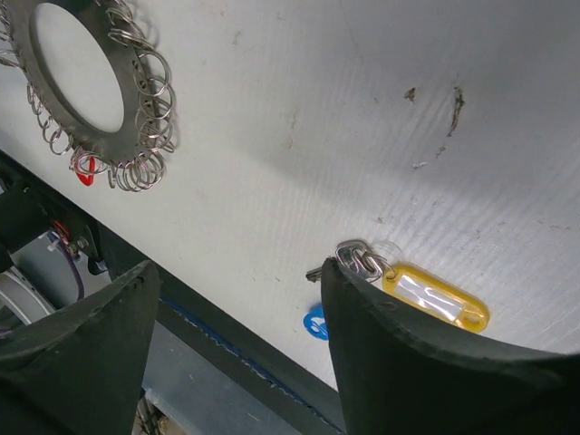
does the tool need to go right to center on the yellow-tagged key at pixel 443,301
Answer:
Yes
